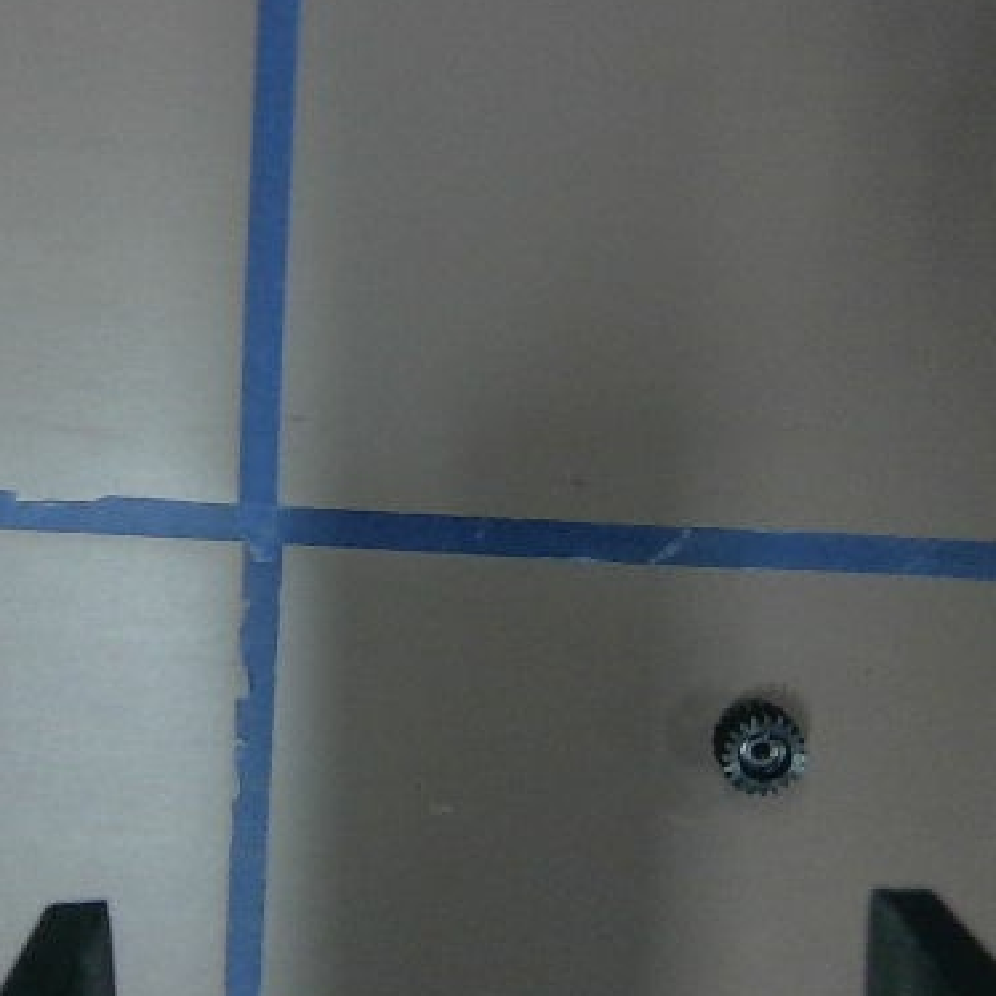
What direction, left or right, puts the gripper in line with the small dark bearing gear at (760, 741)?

From what I can see, right.

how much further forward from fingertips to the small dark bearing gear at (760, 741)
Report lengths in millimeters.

150 mm from the fingertips.

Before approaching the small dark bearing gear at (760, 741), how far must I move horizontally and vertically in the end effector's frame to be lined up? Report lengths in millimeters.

Move 81 mm to the right and 26 mm down.

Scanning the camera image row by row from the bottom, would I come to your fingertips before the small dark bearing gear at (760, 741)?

Yes.

